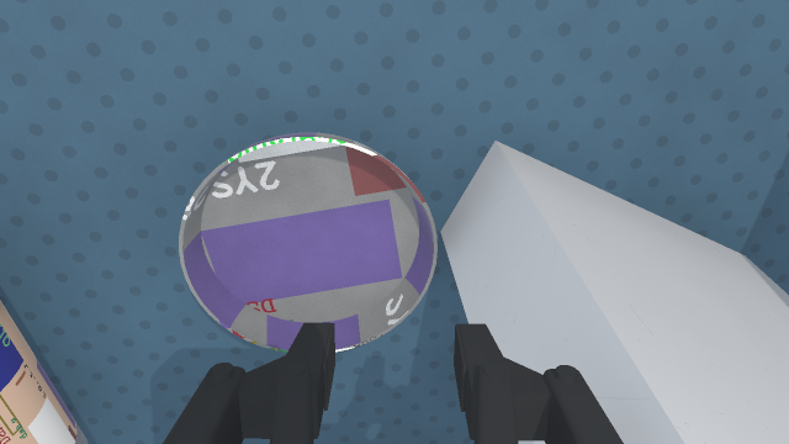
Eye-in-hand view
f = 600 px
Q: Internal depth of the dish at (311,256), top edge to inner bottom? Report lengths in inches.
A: 0.6 inches
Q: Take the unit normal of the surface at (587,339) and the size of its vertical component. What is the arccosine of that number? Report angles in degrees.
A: 90 deg
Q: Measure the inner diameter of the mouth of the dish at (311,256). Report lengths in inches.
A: 3.9 inches
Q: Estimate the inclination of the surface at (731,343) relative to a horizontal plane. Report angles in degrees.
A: 90 deg
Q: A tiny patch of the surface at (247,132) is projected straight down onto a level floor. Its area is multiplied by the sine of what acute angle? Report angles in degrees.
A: 90 deg
